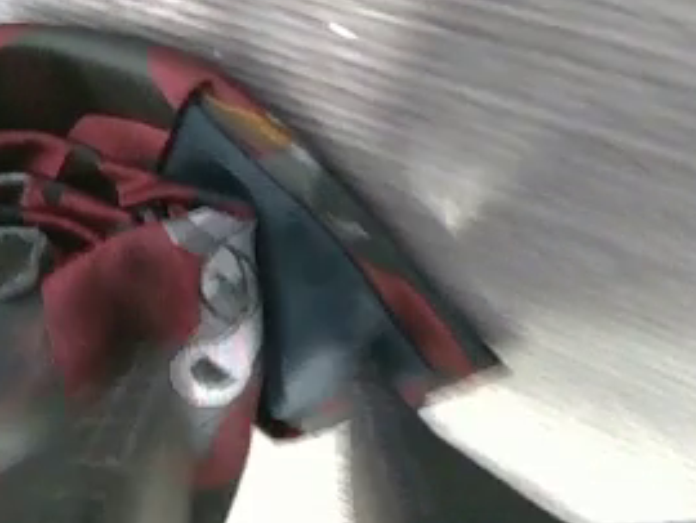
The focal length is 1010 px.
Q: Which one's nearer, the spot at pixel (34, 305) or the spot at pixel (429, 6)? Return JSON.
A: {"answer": "spot at pixel (429, 6)"}
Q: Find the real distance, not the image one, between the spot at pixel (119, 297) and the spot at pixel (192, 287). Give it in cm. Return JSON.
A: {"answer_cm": 1.0}
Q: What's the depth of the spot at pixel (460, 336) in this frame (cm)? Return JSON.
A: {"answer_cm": 14.4}
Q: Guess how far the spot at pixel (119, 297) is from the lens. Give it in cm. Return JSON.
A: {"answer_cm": 14.0}
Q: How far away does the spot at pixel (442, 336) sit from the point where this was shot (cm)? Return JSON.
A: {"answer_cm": 14.2}
